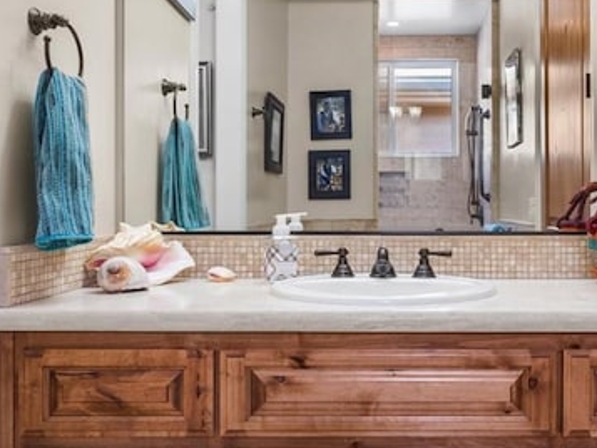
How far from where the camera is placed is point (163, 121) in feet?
6.07

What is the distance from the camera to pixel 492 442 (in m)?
1.19

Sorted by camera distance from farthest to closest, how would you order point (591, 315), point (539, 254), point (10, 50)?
point (539, 254) > point (10, 50) > point (591, 315)

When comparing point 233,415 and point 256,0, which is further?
point 256,0

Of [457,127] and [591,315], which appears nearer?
[591,315]

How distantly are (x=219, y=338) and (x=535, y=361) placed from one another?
23.8 inches

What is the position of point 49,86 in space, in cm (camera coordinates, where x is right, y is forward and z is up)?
(-51, 138, 29)

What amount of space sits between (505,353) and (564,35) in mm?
993

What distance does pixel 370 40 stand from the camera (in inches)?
68.9

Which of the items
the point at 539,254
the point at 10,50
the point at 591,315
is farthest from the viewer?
the point at 539,254

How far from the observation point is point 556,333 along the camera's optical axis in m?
1.16

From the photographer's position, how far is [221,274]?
1.70 metres

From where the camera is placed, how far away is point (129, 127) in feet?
5.96

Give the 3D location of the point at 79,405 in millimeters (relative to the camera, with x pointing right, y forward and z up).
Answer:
(-412, 1293, -345)

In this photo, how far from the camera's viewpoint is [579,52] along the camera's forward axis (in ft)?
5.51

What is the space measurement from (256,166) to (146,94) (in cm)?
37

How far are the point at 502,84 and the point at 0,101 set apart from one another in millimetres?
1203

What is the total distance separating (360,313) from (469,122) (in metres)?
0.74

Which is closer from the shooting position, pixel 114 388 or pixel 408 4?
pixel 114 388

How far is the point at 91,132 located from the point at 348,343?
886 mm

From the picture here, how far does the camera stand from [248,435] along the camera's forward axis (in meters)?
1.25

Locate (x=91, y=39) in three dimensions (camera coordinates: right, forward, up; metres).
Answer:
(-0.52, 1.67, 0.47)

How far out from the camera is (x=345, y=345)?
1.22 m
